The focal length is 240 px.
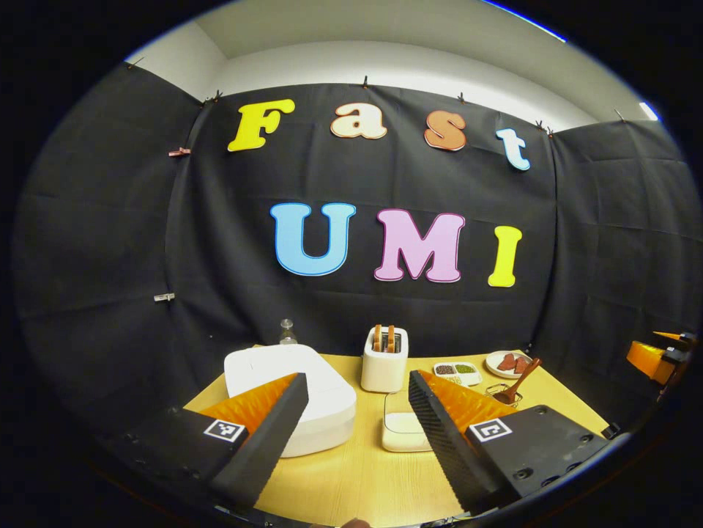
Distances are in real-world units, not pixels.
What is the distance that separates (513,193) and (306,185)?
83.1cm

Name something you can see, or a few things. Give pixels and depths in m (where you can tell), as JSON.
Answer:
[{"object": "yellow table", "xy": [360, 477]}, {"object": "rice cooker", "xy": [322, 399], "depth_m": 0.336}]

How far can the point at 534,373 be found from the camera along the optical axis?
0.553 metres

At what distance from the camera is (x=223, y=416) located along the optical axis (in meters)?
0.073

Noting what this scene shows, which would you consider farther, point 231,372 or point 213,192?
point 213,192

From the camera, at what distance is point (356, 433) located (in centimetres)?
42.2

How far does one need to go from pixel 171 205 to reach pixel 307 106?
2.546 ft

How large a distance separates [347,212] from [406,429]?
0.802 metres

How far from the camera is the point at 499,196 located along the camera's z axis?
751 mm

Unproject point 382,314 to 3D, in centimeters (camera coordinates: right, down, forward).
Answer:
(11.5, 21.3, 83.9)

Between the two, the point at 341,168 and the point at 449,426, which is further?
the point at 341,168

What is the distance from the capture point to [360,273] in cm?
85.1

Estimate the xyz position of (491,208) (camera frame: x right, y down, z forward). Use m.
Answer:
(0.533, -0.244, 0.756)

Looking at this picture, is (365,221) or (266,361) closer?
(266,361)

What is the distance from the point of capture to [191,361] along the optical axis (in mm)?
795

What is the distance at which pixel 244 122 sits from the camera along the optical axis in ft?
2.652

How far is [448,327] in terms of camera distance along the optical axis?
0.798 m

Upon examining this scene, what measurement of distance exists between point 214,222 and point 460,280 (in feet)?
3.262
